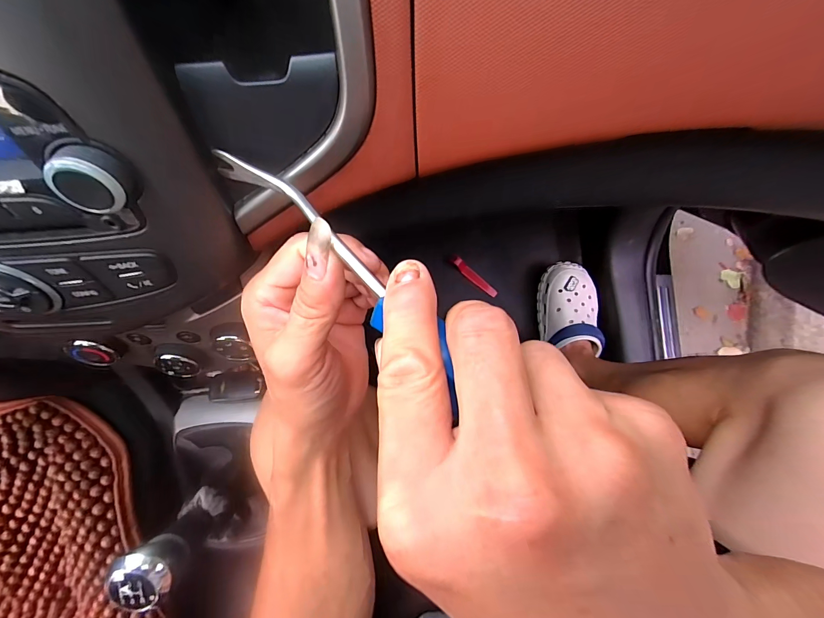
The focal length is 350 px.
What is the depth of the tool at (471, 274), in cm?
71.5
